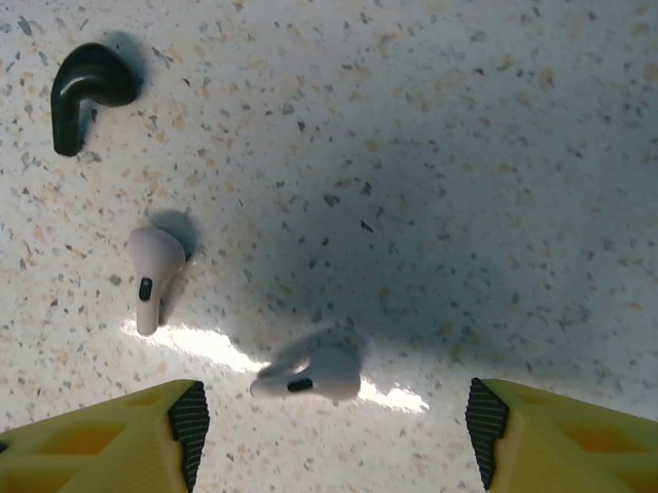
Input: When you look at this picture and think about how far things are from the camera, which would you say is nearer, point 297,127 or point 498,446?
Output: point 498,446
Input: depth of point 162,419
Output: about 7.3 cm
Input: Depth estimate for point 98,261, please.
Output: about 12.1 cm
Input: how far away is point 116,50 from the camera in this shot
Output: about 10.9 cm
